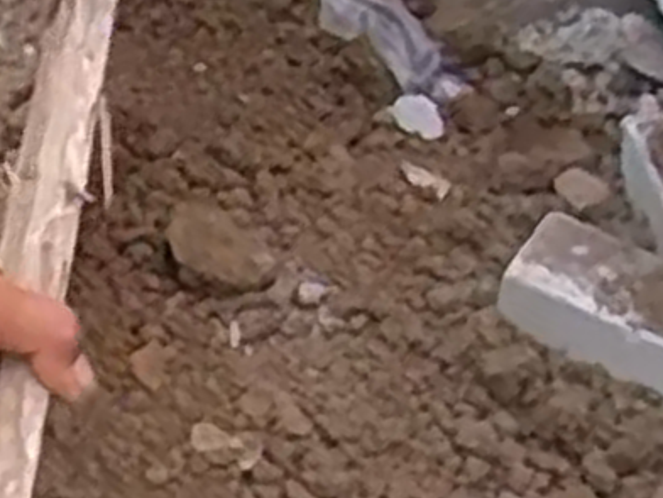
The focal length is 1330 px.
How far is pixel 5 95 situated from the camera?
47.37 inches

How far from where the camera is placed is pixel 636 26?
1413 millimetres

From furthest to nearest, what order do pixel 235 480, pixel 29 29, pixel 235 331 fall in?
pixel 29 29, pixel 235 331, pixel 235 480

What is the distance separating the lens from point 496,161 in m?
1.263

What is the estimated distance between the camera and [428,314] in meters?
1.077

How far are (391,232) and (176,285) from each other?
8.80 inches

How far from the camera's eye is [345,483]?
3.121 feet

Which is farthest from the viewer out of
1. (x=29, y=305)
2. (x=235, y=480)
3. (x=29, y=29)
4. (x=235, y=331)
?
(x=29, y=29)

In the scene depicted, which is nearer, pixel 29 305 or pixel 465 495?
pixel 29 305

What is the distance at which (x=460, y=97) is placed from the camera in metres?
1.383

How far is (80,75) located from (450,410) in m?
0.516

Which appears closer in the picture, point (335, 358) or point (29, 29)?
point (335, 358)

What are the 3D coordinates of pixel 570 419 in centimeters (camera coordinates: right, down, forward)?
(18.4, 13.0, 105.2)

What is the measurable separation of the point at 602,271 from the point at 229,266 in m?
0.295

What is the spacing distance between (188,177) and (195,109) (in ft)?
0.473

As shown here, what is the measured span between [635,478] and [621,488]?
0.047 feet

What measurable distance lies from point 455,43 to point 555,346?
0.475 metres

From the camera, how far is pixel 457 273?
44.46 inches

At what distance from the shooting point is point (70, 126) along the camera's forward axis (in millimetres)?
594

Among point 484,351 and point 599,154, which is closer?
point 484,351

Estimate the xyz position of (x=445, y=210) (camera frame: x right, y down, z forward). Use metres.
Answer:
(0.100, -0.034, 1.181)

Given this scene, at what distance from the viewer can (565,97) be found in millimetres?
1388

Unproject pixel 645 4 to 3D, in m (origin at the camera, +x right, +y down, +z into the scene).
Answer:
(0.332, -0.259, 1.420)
